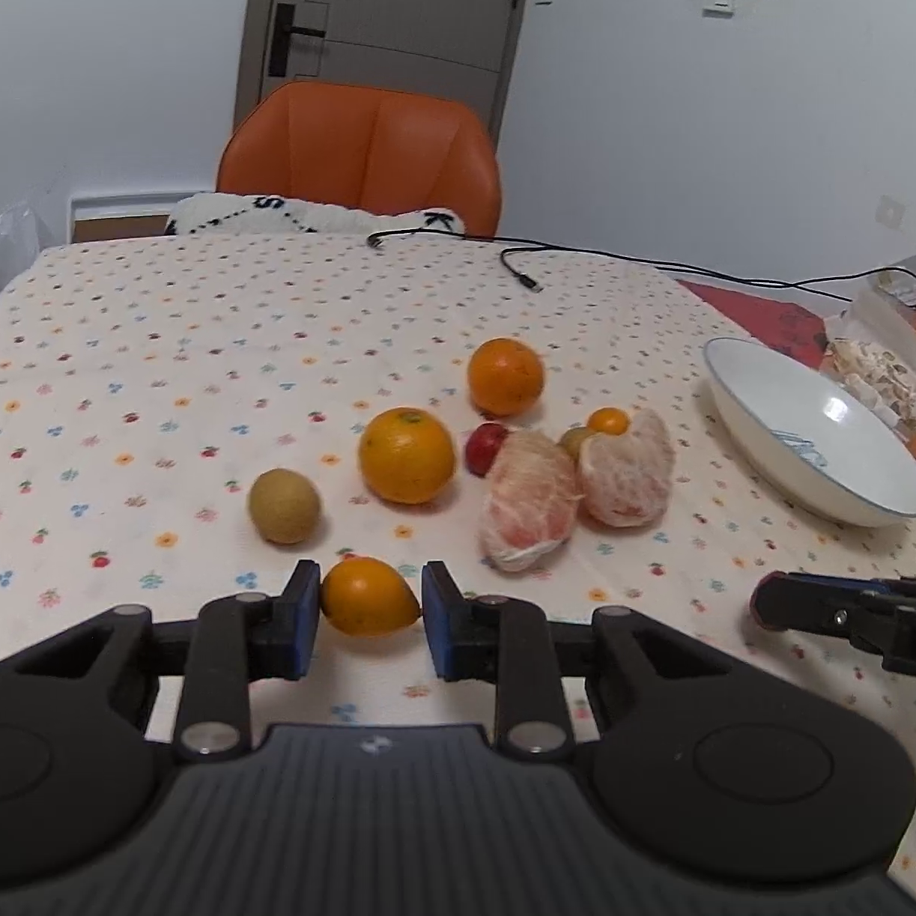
If a scanner swept across the photo starting from its right edge, which would it reach first, the red fruit at (481, 447) or the tan round fruit at (281, 502)? the red fruit
Tap the red fruit at (481, 447) on its right side, camera view. Does the red fruit at (481, 447) end up farther or closer, relative to the tan round fruit at (281, 502)? closer
Which way should the camera pan to bring the white plate at (814, 440) to the middle of the frame: left or right? right
First claim: the red fruit at (481, 447) is nearer the camera than the small orange fruit at (365, 592). Second claim: the small orange fruit at (365, 592) is nearer the camera than the red fruit at (481, 447). Which is true, the second claim or the first claim? the second claim
